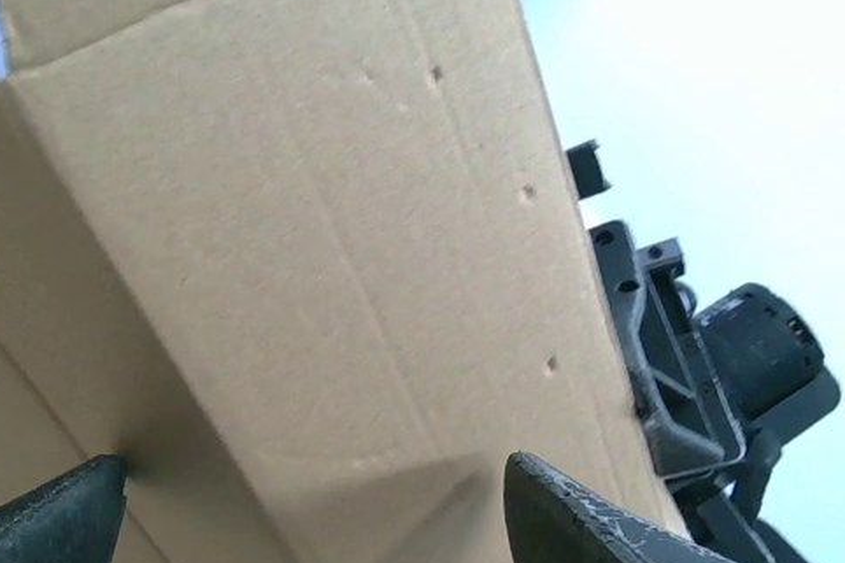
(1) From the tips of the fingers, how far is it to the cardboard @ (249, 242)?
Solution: around 5.7 centimeters
